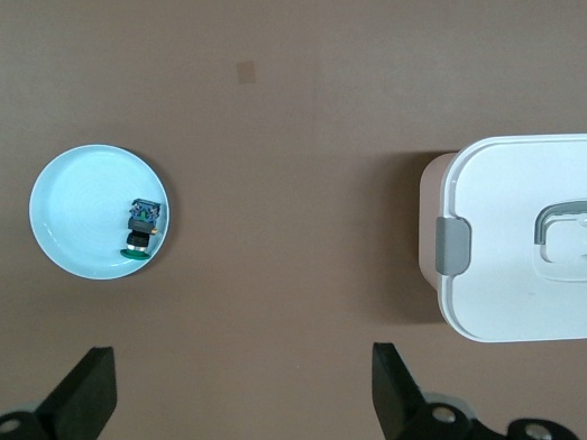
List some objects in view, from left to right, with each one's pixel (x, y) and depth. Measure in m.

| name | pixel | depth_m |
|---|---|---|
| light blue plate | [80, 204] | 0.600 |
| small toy figurine | [141, 222] | 0.578 |

